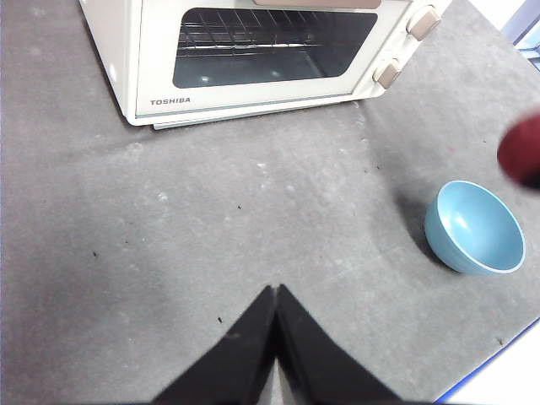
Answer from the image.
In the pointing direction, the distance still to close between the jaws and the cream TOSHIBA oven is 41 centimeters.
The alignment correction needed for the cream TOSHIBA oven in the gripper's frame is 8 centimeters right and 9 centimeters up.
